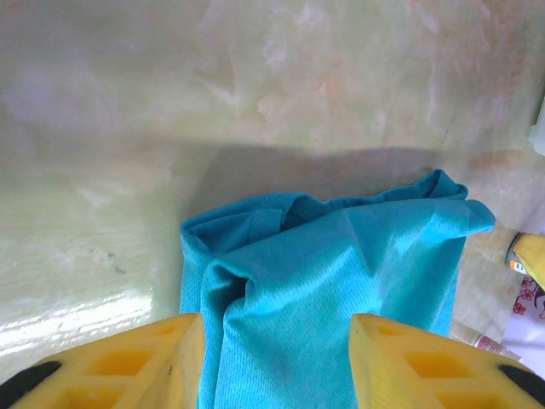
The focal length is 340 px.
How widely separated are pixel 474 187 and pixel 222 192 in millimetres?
275

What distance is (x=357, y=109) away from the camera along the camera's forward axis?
0.193m

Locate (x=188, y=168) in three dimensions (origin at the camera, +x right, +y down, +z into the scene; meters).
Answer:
(-0.036, -0.015, 0.142)

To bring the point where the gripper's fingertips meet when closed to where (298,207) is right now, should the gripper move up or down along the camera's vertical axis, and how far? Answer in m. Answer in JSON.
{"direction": "up", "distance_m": 0.028}

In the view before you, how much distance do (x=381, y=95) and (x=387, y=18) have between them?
0.136 ft

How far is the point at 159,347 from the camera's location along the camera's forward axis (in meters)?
0.070

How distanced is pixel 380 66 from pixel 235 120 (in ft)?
0.332

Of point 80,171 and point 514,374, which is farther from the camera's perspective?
point 80,171

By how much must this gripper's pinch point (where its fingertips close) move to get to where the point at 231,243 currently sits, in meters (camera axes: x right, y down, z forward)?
(-0.019, -0.012, 0.054)

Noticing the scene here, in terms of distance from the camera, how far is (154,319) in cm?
15.4

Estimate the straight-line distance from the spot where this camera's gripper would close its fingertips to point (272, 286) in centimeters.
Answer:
3.0

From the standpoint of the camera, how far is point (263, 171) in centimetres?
16.6

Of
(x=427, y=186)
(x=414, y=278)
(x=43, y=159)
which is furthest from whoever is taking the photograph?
(x=427, y=186)

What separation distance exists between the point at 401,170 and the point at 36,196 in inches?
8.43

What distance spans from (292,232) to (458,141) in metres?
0.203

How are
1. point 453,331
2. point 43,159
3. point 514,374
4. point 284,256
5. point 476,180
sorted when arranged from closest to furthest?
point 514,374, point 43,159, point 284,256, point 476,180, point 453,331

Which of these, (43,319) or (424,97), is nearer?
(43,319)

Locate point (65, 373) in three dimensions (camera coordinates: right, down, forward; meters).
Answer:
(-0.038, 0.031, 0.061)

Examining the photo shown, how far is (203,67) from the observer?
13.4 centimetres

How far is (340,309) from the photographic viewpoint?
6.23 inches

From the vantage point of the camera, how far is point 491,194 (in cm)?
35.4

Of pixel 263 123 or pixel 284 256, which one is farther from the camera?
pixel 263 123

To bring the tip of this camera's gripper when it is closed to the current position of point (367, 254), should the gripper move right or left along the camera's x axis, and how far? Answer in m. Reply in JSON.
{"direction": "right", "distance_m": 0.045}

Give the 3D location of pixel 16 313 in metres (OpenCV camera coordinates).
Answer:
(-0.092, 0.039, 0.119)

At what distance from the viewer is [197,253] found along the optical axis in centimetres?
13.4

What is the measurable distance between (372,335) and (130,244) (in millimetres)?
103

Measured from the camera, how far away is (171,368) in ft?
0.221
